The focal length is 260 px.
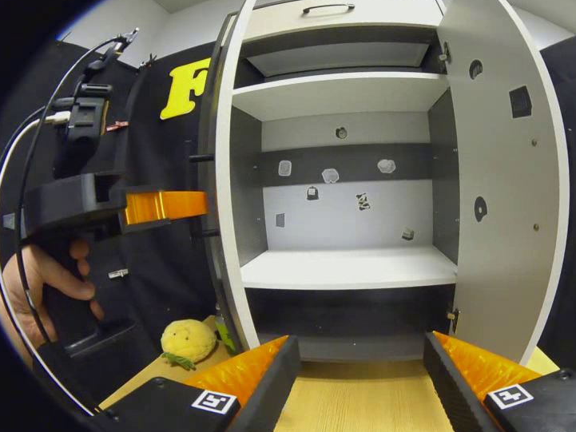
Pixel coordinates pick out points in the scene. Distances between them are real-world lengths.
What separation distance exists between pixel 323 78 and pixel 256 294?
0.606 meters

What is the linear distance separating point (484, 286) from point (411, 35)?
61.7 centimetres

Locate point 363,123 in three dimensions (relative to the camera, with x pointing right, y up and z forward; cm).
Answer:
(20.0, 30.0, 65.7)

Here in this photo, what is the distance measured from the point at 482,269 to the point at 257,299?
1.792 feet

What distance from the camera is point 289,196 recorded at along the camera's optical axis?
756 millimetres

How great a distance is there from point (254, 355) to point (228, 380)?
3.0cm

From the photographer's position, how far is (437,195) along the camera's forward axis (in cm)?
58.2

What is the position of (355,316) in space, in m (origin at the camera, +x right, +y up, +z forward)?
(0.170, -0.313, 0.631)

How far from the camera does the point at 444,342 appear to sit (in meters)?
0.108

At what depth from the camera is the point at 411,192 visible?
64.4 centimetres

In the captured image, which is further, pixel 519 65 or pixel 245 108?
pixel 245 108

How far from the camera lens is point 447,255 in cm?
50.9

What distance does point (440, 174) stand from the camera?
0.542m

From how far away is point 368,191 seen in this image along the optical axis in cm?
68.2

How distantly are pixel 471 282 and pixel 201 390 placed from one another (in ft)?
1.362

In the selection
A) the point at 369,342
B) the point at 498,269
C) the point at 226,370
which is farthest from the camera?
the point at 369,342

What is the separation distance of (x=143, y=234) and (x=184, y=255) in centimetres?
21.4

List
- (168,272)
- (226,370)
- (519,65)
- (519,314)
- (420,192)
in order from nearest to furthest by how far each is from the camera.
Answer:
(226,370) → (519,65) → (519,314) → (420,192) → (168,272)

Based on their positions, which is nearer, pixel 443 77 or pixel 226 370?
pixel 226 370

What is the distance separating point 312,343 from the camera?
538 millimetres

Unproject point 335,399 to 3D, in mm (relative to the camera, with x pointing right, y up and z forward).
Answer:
(72, -473, 436)

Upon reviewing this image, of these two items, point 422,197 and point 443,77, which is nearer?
point 443,77

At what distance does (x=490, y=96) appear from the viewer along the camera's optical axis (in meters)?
0.221
